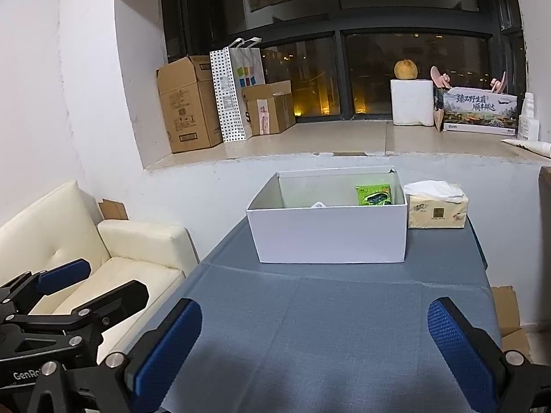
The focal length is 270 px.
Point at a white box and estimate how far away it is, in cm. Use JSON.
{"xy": [291, 232], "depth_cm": 49.5}
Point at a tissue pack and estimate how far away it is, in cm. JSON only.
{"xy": [427, 212], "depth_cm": 55.4}
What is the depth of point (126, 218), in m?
1.131
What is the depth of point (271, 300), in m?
0.447
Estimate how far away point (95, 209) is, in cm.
116.8
